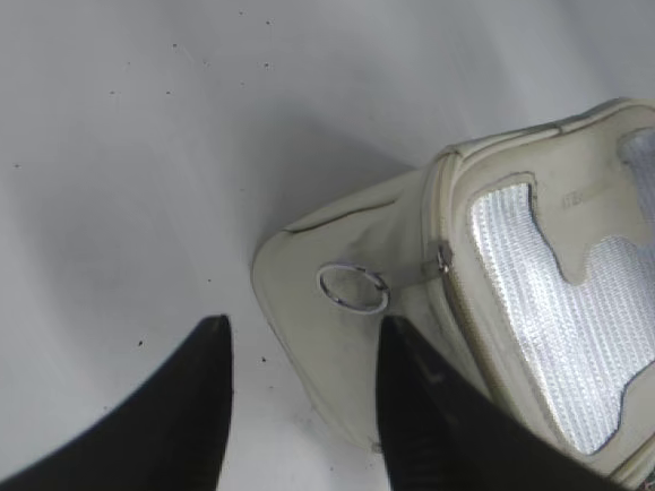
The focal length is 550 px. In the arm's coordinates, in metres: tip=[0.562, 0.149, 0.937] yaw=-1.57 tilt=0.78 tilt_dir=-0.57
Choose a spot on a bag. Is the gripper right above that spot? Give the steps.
Bag: pixel (513, 247)
Where the gripper would land: (136, 363)
Gap right in the picture ~ 0.108 m
Gap up in the picture ~ 0.043 m
Picture right, in the arm's axes = (cos(yaw), sin(yaw)) = (cos(-1.57), sin(-1.57)) = (0.001, -1.000)
Picture up, in the arm's axes = (-sin(yaw), cos(yaw)) = (1.000, 0.001)
Move = gap right * picture right + gap up * picture up = 0.108 * (0.001, -1.000) + 0.043 * (1.000, 0.001) = (0.043, -0.108) m
New position = tip + move = (0.562, 0.149) + (0.043, -0.108) = (0.605, 0.041) m
Distance to move = sqrt(0.043**2 + (-0.108)**2) = 0.116 m
Lined up (within 0.02 m)? 0.116 >= 0.02, so no
